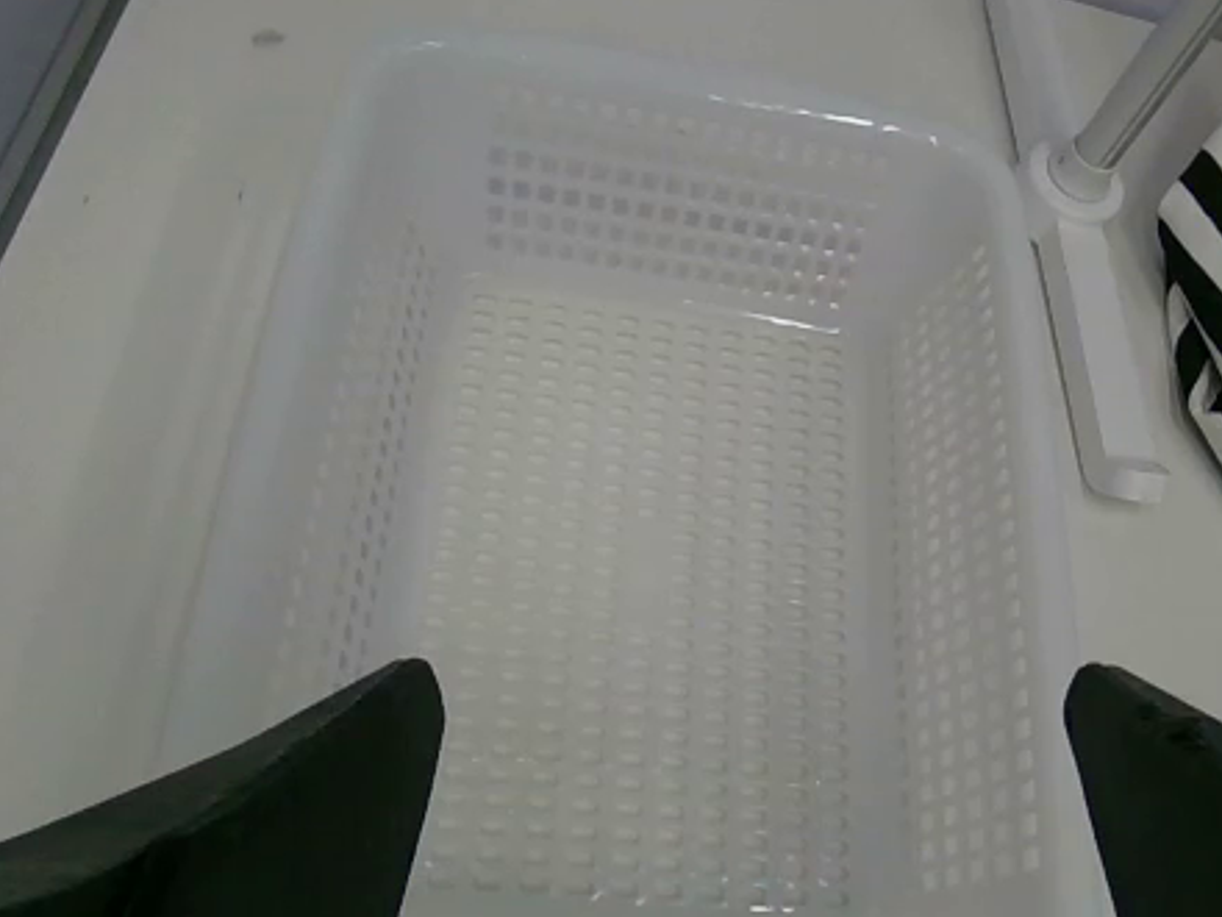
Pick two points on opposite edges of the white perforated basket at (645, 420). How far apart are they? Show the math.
Real size ≈ 27.0 cm
Edge pixels: (209, 546), (1065, 546)
Size in pixels = 1065 - 209 = 856 px
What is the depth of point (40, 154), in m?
0.471
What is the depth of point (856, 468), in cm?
48.7
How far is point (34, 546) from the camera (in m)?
0.393
